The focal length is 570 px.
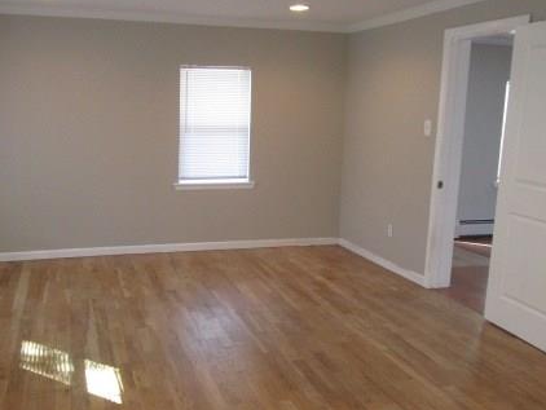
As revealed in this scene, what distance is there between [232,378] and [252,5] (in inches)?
125

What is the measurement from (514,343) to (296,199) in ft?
9.62

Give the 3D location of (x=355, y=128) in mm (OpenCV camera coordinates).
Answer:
(863, -806, 6132)

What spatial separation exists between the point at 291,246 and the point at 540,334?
9.88 feet

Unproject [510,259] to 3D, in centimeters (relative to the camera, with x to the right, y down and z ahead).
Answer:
(162, 37, 403)

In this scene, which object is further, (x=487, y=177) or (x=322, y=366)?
(x=487, y=177)

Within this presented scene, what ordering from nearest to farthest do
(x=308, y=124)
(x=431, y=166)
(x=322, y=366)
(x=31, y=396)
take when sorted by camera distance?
(x=31, y=396) → (x=322, y=366) → (x=431, y=166) → (x=308, y=124)

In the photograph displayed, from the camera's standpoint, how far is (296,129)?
616cm

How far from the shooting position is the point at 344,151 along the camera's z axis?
6.35m

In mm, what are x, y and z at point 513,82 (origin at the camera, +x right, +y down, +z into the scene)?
(1595, -818, 3939)

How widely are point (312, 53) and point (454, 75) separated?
1.82 metres

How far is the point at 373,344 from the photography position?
12.5 ft

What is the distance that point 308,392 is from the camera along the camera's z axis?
310 cm

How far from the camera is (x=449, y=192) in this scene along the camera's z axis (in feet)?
16.0

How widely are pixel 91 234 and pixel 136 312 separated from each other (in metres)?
1.71

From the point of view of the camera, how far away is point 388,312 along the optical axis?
4.42 m

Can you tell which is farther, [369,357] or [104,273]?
[104,273]

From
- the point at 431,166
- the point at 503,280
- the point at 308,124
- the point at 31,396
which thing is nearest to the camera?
the point at 31,396

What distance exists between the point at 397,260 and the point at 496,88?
2.80 m

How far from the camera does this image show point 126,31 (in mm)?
5394

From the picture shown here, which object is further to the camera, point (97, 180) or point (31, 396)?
point (97, 180)

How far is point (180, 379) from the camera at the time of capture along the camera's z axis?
10.4 ft

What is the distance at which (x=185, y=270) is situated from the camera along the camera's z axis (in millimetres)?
5277
